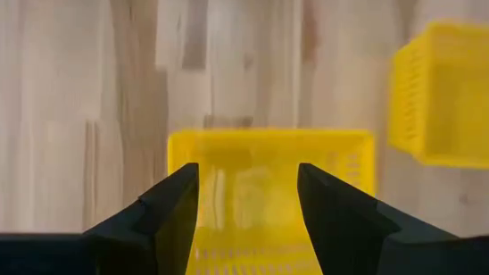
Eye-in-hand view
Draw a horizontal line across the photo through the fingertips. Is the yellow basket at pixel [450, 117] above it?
Yes.
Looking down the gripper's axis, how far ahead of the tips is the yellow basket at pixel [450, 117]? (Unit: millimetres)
About 187 mm.
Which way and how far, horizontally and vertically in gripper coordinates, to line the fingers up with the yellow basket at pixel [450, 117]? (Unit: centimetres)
It's 22.1 cm right and 3.6 cm down.
